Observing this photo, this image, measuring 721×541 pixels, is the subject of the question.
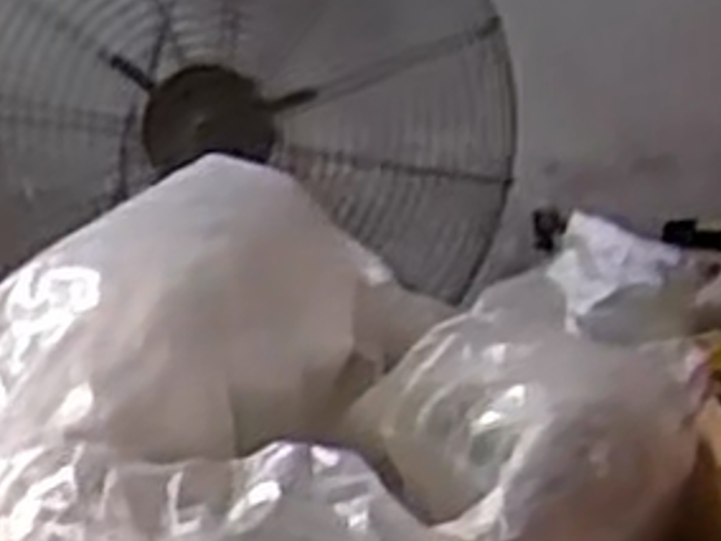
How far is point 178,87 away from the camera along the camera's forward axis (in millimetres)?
1945

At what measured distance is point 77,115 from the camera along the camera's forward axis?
218.6 cm

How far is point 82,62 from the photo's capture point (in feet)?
7.18

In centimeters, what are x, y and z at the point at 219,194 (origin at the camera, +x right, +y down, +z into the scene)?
(-11.0, -5.9, 148.6)

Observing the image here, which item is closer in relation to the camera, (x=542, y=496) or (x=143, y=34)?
(x=542, y=496)

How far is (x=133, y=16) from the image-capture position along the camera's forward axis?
7.136 feet

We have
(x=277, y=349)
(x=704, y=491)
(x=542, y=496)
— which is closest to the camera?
(x=542, y=496)

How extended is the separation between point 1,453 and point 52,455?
0.213 ft

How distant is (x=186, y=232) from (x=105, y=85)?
75.1cm

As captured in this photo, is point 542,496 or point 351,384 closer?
point 542,496

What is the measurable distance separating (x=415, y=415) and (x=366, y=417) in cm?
5.0

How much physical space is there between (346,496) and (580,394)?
25.9cm

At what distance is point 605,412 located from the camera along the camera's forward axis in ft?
4.47

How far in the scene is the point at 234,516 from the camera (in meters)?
1.18

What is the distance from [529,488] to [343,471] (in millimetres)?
160

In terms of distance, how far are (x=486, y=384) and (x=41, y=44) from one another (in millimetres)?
962

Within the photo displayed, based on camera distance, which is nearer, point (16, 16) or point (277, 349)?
point (277, 349)

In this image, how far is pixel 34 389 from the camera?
4.176 feet

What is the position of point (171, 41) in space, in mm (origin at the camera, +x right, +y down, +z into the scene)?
(-211, -255, 2141)

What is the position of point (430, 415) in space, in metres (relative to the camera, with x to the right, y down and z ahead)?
(0.053, 0.110, 1.425)

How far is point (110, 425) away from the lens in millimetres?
1271

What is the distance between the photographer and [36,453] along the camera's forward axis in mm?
1203

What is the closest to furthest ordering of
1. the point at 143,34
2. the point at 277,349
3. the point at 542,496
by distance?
1. the point at 542,496
2. the point at 277,349
3. the point at 143,34
